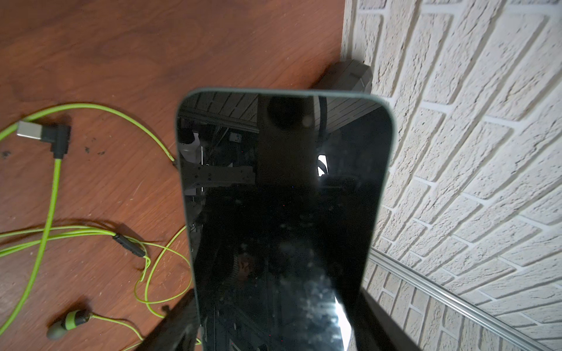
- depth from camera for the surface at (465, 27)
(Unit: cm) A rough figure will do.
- 28 centimeters
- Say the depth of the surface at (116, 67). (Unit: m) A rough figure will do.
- 0.13 meters
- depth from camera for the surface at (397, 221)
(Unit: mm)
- 609 millimeters
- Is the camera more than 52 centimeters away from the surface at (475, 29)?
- no
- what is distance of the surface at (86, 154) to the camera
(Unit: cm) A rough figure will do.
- 14 centimeters
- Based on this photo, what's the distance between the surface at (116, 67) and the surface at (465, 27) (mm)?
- 421 millimeters
